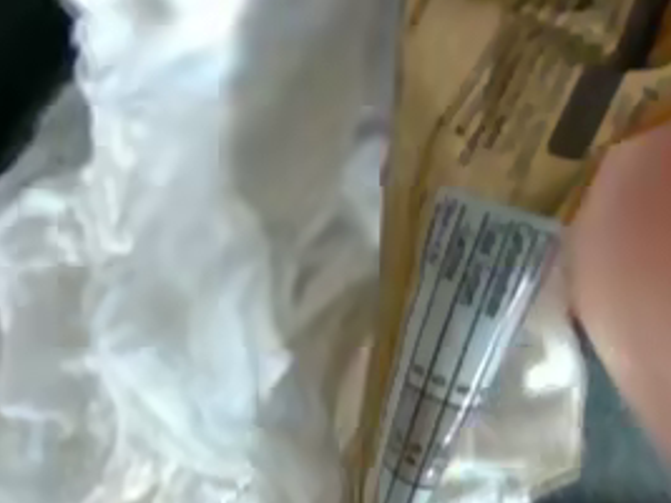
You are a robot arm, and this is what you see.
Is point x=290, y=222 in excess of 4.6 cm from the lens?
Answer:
yes
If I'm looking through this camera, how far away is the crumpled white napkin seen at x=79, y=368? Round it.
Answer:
around 12 cm
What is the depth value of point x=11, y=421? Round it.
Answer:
around 12 cm
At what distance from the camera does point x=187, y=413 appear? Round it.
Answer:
around 12 cm
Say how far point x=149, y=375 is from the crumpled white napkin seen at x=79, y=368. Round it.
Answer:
around 1 cm
